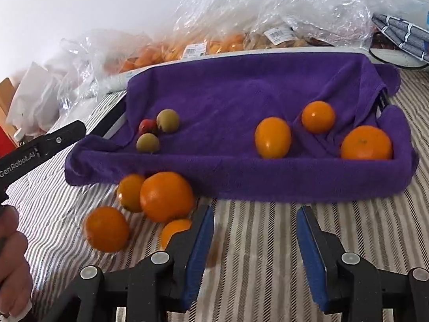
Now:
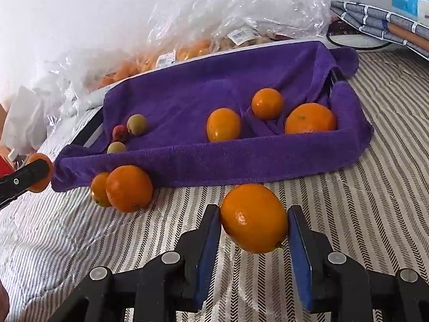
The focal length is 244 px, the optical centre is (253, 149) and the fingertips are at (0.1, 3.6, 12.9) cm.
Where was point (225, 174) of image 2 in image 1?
[277, 191]
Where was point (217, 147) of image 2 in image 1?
[273, 165]
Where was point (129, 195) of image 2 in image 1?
[169, 206]
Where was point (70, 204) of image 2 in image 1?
[87, 201]
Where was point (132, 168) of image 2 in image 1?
[173, 176]
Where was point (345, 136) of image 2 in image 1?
[401, 166]
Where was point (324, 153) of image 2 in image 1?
[381, 181]
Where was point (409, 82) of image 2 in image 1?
out of view
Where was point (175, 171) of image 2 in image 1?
[220, 182]
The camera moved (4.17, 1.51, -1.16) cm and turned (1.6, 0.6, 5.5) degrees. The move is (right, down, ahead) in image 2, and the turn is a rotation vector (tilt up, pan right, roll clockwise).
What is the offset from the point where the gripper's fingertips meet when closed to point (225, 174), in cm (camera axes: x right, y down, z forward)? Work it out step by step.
Same point in image 1: (277, 191)
Lens distortion: small
With the camera's turn undone = (277, 191) rotated by (-1.6, -0.6, -5.5) degrees = (279, 196)
Parallax in x = 279 − 225 = 54 px
Pixels from centre = 279 − 253 = 26 px
Depth = (focal length × move right − pixels from centre × move ahead) / parallax = (244 × 4.17 − 26 × (-1.16)) / 54 = (1017.48 − (-30.16)) / 54 = 1047.64 / 54 = 19.4 cm
Right of the camera = (x − centre x) × depth / focal length = (225 − 253) × 19.4 / 244 = -2.2 cm
Down from the camera = (y − centre y) × depth / focal length = (174 − 149) × 19.4 / 244 = 2.0 cm
From the fingertips = (right, down, depth) − fingertips = (-2.2, 2.0, 19.4) − (0.1, 3.6, 12.9) = (-2.3, -1.6, 6.5) cm
Is that point where the fingertips would close? no
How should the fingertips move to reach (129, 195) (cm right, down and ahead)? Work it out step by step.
Same point in image 1: (169, 206)
Lens distortion: too large to triangulate
Depth by eye ≈ 17.7 cm
Right of the camera ≈ -10.1 cm
Down from the camera ≈ 3.7 cm
From the fingertips = (right, down, depth) − fingertips = (-10.1, 3.7, 17.7) − (0.1, 3.6, 12.9) = (-10.2, 0.1, 4.8) cm
Is that point where the fingertips would close? no
